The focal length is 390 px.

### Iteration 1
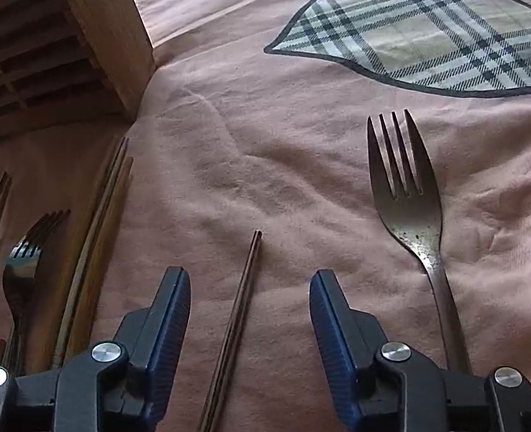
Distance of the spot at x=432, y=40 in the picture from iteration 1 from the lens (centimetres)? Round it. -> 20
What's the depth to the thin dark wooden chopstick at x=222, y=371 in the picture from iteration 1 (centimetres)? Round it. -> 13

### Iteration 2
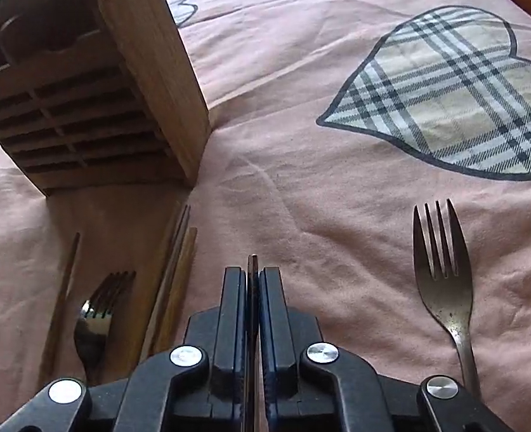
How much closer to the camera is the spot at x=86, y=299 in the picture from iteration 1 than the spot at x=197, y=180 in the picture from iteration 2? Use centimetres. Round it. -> 10
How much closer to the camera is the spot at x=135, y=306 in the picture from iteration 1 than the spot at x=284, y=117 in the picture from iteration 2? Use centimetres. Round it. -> 12
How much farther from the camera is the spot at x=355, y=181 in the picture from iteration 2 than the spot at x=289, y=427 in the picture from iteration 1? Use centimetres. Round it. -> 10
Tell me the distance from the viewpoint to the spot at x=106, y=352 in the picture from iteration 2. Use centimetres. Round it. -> 19
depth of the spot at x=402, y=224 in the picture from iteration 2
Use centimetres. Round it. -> 19
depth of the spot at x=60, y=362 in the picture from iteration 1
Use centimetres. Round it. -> 14
